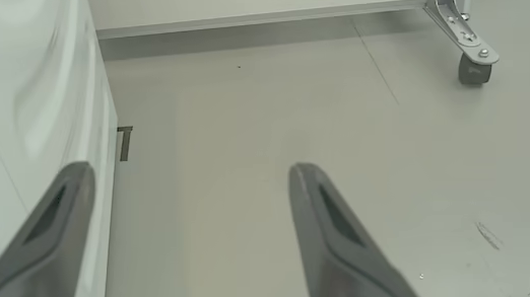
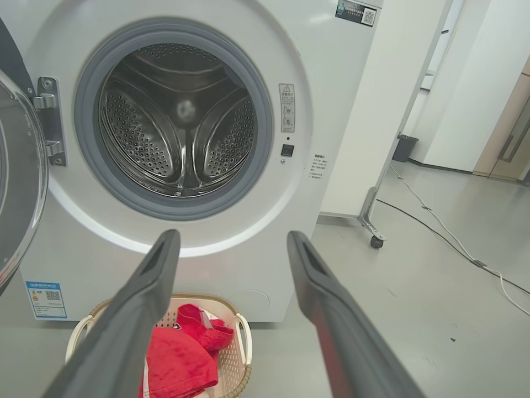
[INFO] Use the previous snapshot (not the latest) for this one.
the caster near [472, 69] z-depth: 81.2 cm
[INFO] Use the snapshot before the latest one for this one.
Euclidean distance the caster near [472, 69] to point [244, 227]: 44.2 cm
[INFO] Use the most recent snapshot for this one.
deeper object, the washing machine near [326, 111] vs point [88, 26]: the washing machine near [326, 111]
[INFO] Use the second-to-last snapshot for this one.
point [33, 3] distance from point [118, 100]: 44.4 cm
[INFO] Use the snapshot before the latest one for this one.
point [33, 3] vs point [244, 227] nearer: point [33, 3]
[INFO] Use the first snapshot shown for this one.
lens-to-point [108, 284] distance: 55.0 cm
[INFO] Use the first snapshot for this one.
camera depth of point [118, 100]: 80.4 cm
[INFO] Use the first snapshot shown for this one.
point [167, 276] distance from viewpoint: 56.1 cm
